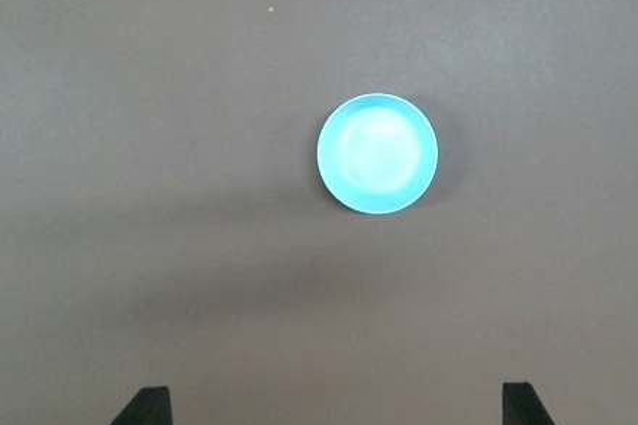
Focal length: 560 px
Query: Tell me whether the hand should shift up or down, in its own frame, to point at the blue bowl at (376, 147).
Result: up
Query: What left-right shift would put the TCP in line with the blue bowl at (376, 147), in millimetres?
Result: 16 to the right
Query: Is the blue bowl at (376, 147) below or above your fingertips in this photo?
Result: above
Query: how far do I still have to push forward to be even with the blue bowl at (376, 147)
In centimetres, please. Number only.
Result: 44.4
